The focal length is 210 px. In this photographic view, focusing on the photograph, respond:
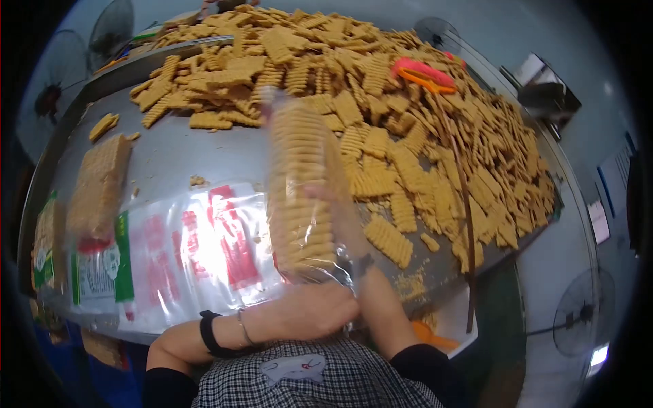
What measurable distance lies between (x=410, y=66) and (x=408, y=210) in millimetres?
581

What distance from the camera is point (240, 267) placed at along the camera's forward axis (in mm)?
440

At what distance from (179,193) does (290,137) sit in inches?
14.50

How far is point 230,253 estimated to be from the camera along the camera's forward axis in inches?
17.50

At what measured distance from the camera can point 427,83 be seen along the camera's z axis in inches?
26.76

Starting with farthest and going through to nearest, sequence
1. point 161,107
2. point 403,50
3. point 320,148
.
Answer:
point 403,50 > point 161,107 > point 320,148

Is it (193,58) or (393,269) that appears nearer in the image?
(393,269)

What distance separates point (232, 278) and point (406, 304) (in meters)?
0.43

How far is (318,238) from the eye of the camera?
0.31 meters

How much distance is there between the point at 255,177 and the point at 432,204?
1.824ft

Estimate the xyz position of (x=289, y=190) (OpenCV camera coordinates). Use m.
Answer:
(-0.056, -0.020, 0.325)

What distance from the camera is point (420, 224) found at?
62.3 cm

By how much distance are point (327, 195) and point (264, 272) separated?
0.24m

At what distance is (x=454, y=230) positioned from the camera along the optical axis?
620mm

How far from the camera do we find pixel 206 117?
59.3 cm

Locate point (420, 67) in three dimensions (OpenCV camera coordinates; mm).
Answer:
(395, -561, 664)

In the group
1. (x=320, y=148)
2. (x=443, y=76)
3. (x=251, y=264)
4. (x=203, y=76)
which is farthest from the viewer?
(x=443, y=76)

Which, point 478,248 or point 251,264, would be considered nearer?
point 251,264

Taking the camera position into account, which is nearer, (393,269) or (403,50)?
(393,269)

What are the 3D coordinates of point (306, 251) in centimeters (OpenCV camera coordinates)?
(-2.7, 7.2, 30.8)

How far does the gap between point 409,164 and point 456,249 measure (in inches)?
12.89

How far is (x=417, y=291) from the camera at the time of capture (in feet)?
1.65

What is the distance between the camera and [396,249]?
21.16 inches
